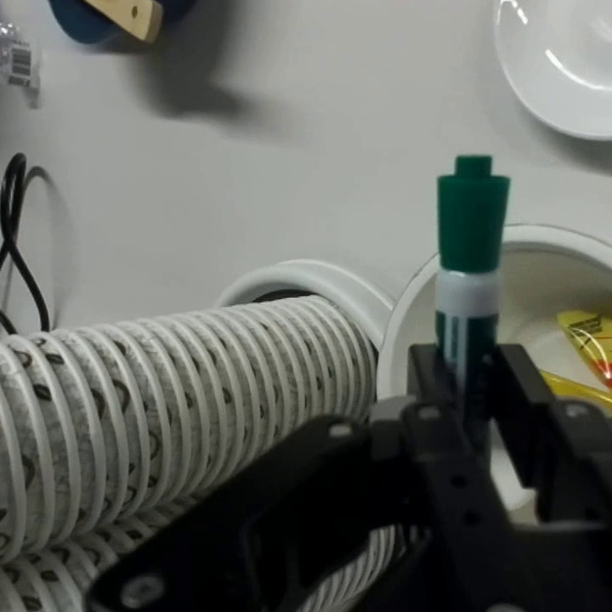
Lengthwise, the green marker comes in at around 6 cm.
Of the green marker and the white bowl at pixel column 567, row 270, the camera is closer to the green marker.
